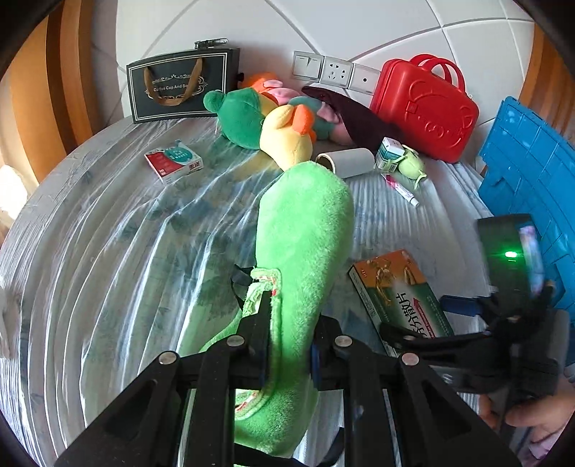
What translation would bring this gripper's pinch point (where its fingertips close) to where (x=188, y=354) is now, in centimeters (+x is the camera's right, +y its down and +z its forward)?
(-8.2, 5.8, 2.4)

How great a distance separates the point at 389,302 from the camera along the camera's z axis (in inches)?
7.74

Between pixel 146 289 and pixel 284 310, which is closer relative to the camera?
pixel 284 310

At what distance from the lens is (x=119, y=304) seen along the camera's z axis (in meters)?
0.168

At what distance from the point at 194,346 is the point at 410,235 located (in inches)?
11.97

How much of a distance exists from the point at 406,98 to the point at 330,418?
58.9 cm

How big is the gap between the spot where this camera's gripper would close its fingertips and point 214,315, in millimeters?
83

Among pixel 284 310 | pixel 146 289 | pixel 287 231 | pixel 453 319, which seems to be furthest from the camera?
pixel 453 319

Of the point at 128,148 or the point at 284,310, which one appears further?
the point at 128,148

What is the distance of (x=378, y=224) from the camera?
11.49 inches

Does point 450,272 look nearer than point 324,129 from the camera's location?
Yes

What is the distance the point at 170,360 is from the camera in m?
0.063

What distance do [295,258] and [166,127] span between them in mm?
499

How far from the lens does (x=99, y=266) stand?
185mm

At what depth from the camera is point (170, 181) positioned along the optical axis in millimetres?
280

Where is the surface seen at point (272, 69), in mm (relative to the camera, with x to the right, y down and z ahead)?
(-39, -464, 458)

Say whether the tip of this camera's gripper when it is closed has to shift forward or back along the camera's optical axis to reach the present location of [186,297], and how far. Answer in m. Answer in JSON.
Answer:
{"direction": "forward", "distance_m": 0.057}

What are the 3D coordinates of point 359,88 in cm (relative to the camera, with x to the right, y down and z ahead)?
(20.6, -44.0, 49.4)

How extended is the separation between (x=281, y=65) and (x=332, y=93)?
0.240 meters

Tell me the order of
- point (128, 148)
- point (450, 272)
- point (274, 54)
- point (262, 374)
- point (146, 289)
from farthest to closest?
point (274, 54)
point (128, 148)
point (450, 272)
point (146, 289)
point (262, 374)

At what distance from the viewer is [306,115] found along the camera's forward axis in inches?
10.79

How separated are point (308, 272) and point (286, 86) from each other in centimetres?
59.3

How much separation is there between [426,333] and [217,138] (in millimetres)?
449

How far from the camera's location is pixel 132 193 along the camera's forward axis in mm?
263

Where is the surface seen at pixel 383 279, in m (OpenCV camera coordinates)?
(0.100, 0.038, 0.213)

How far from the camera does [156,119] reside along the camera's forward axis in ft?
1.414

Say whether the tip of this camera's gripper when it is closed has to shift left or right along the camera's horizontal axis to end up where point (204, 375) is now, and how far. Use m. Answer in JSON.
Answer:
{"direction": "left", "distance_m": 0.026}
